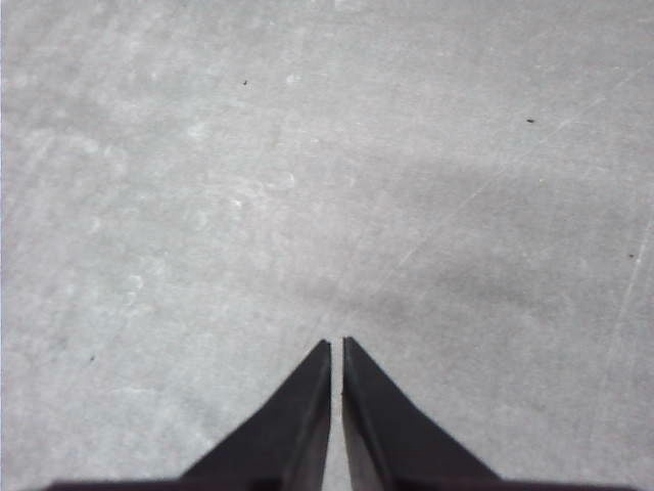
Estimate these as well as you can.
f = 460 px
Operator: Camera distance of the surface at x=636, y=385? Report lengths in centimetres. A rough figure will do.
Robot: Close to 27 centimetres.
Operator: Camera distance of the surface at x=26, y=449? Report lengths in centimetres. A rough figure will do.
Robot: I'd say 30 centimetres.
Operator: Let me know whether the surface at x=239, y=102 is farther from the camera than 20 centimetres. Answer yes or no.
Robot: yes
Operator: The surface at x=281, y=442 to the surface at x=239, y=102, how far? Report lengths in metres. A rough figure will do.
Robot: Approximately 0.34 metres.
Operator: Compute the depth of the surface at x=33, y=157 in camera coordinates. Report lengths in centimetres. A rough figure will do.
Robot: That's 38 centimetres.
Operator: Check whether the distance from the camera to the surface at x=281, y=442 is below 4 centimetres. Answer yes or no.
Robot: no
